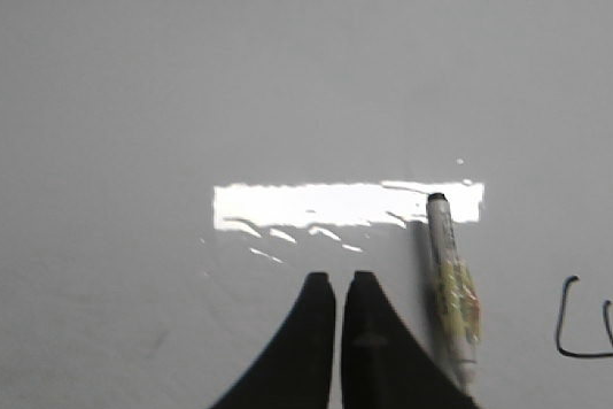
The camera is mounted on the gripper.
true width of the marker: 26 mm
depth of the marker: 349 mm
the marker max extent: 107 mm
